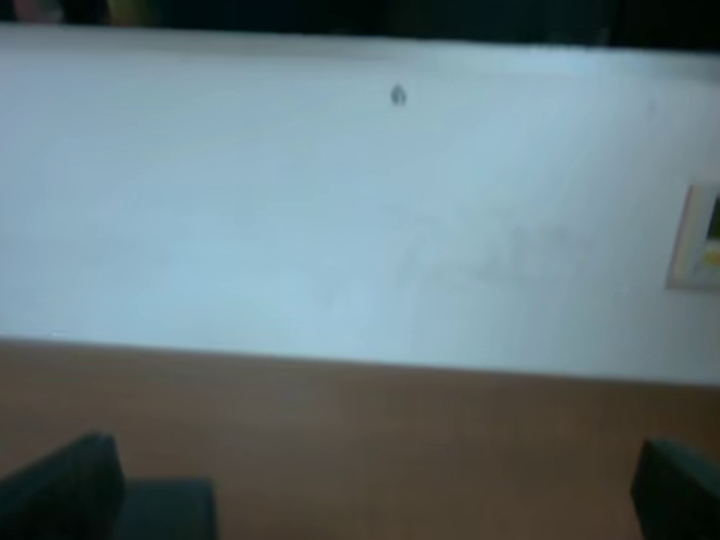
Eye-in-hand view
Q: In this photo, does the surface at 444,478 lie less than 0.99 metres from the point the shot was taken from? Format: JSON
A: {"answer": true}
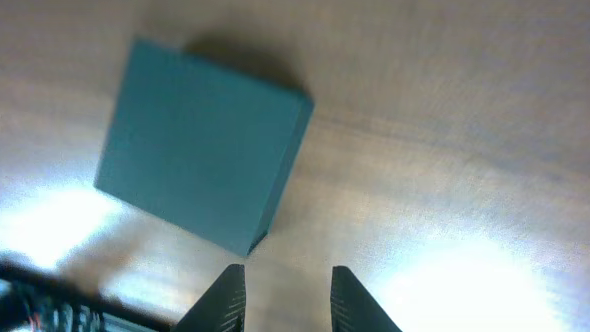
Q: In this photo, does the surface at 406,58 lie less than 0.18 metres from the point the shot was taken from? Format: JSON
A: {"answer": false}
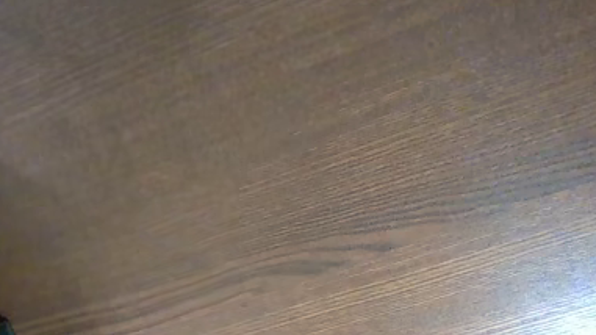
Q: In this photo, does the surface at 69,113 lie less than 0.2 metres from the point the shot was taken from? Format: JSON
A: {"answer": false}
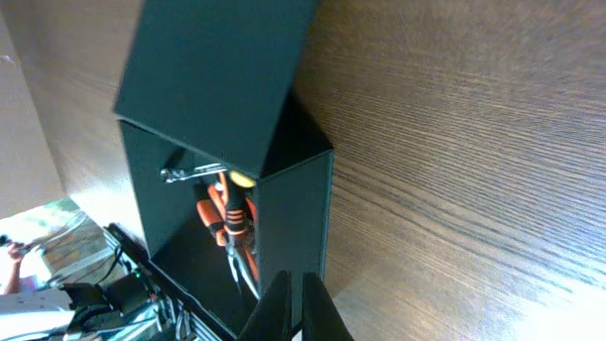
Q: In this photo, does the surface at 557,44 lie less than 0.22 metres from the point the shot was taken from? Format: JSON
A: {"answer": true}
